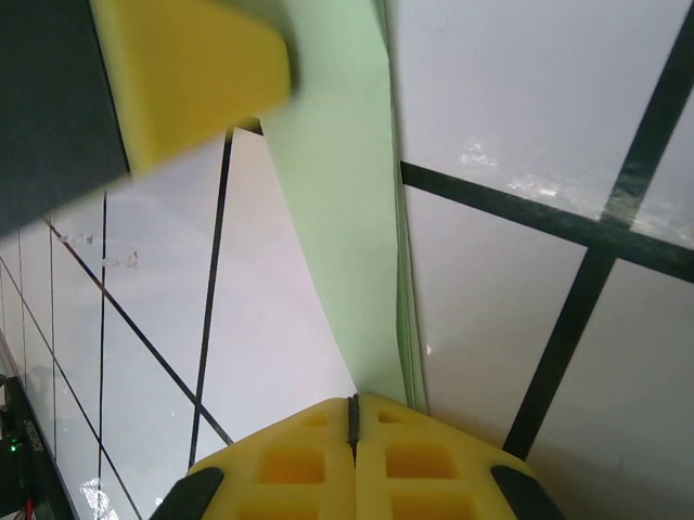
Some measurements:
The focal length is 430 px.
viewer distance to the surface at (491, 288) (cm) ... 7.3
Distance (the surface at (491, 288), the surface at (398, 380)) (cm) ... 2.9
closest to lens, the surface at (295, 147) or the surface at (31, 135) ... surface at (31, 135)
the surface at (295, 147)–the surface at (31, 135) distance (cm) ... 5.1
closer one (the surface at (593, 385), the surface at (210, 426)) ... surface at (593, 385)
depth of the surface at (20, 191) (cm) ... 7.7
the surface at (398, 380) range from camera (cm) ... 8.8
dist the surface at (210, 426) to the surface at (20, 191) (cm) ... 10.1
